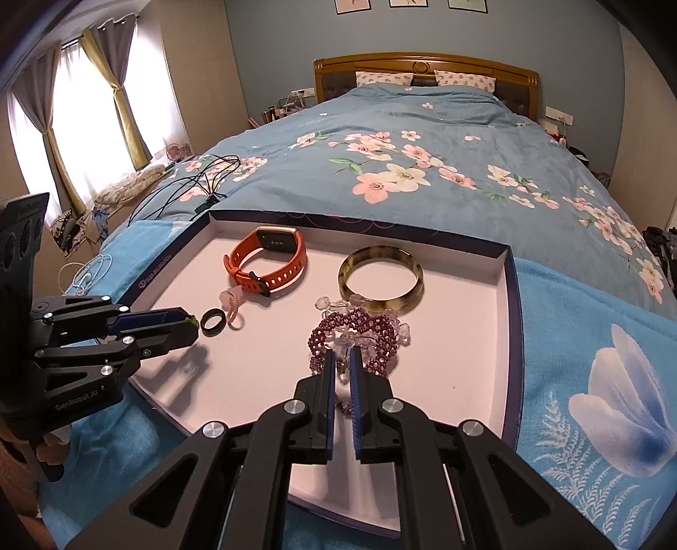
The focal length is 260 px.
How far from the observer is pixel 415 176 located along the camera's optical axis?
436 millimetres

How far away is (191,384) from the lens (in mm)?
150

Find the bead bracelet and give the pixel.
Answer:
[360, 330]

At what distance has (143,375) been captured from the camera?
0.156 metres

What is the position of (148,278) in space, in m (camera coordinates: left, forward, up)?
(0.186, 0.202, 0.015)

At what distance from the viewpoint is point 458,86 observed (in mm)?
1166

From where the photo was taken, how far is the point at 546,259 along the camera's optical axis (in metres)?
0.285

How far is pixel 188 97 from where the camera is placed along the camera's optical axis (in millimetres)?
1532

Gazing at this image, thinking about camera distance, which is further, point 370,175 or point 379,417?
point 370,175

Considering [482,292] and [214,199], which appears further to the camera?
[214,199]

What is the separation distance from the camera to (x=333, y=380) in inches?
3.95

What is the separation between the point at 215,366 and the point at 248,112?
9.924 ft

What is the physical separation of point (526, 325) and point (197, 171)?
3.488 ft

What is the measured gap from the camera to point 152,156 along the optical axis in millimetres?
1702

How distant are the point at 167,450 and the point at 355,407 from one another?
136 millimetres

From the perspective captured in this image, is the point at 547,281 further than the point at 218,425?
Yes

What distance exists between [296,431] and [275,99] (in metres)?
2.839

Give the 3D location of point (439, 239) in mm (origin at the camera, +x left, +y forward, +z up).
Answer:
(-75, 182, 40)
